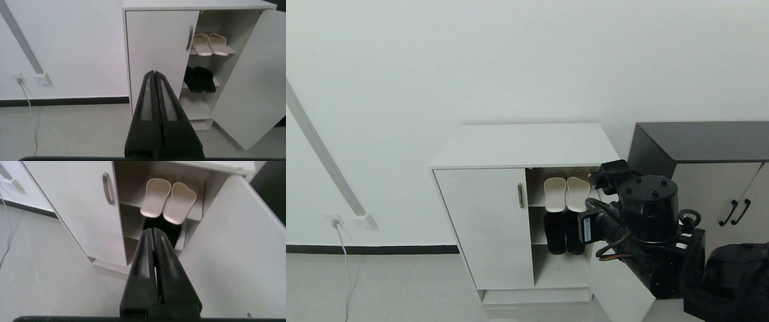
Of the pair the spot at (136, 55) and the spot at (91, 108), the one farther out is the spot at (91, 108).
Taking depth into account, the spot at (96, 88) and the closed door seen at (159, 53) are 61.9 centimeters apart.
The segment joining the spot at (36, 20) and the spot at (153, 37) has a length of 60.6 centimeters.
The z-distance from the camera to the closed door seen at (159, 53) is 55.3 centimeters.
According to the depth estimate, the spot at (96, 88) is 101.5 centimeters from the camera.
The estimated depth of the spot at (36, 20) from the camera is 71.1 centimeters.
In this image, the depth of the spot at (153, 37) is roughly 50.9 centimeters.
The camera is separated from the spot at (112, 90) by 103.4 centimeters.
